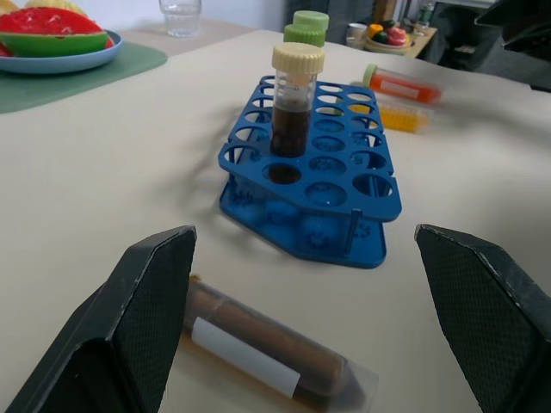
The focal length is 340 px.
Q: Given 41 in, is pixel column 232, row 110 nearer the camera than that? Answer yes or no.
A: yes
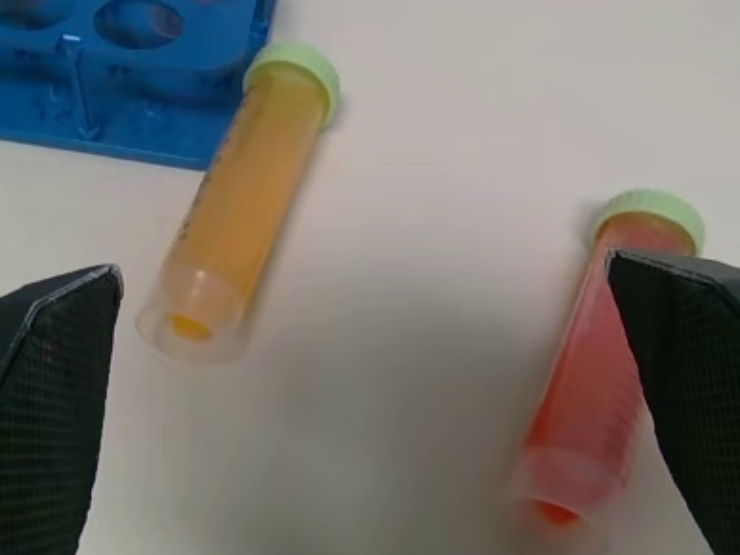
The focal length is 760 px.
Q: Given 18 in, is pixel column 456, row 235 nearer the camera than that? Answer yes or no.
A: yes
